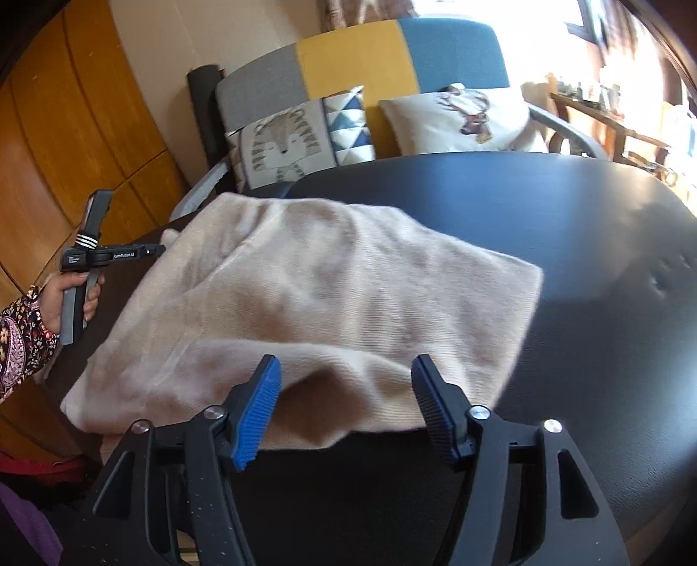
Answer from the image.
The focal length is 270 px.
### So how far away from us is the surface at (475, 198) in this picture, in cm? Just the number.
29.1

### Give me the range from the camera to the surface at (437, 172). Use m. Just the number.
0.354

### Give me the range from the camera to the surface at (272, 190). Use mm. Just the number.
462

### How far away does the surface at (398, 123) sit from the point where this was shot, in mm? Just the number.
697

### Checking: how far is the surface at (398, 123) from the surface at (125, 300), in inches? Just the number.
33.4

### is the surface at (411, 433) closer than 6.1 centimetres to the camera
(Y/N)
N.

